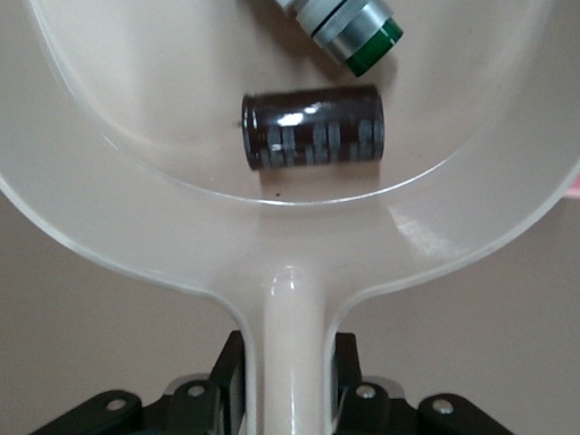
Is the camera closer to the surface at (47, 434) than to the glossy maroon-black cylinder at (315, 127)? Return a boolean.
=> True
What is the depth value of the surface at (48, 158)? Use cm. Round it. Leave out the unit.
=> 15
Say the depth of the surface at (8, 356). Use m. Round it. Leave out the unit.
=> 0.44
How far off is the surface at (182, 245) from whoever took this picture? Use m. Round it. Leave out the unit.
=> 0.16
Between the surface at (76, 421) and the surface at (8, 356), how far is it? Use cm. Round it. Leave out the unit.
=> 41
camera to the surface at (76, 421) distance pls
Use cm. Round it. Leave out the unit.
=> 11
